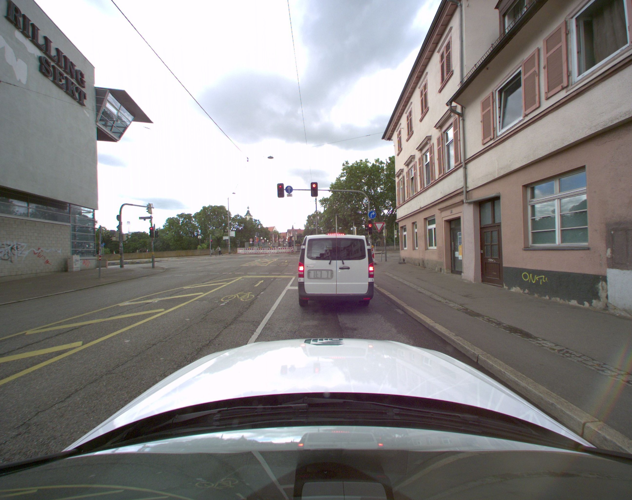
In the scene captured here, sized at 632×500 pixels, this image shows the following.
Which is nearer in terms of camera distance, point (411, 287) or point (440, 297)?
point (440, 297)

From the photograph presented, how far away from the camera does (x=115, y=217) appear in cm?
2091

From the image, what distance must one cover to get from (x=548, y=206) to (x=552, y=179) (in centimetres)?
70

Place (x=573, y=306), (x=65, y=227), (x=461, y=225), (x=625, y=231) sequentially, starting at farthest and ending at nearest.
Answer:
(x=65, y=227) > (x=461, y=225) > (x=573, y=306) > (x=625, y=231)

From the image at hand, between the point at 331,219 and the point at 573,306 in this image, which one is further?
the point at 331,219

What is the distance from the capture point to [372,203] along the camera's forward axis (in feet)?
155

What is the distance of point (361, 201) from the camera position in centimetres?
4491

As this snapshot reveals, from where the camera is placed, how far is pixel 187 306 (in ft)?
20.6

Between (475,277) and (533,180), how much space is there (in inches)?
151

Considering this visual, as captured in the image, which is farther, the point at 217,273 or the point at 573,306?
the point at 217,273

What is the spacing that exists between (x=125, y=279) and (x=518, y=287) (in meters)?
17.7

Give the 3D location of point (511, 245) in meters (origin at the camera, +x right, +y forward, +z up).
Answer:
(5.88, 7.28, 0.10)

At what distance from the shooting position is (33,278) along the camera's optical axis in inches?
523

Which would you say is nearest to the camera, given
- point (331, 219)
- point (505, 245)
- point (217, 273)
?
point (505, 245)

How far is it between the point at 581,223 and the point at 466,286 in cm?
350

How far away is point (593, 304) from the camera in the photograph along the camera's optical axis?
5114mm

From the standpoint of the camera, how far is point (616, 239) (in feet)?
15.4

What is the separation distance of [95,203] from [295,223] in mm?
26088

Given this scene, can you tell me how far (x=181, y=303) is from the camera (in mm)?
6661

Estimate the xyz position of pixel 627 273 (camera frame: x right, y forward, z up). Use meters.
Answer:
(5.88, 4.53, -0.46)

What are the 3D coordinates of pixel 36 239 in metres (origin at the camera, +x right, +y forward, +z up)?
(-17.27, 14.37, 0.54)

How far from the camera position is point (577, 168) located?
5480 millimetres

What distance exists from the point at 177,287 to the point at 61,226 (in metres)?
14.2
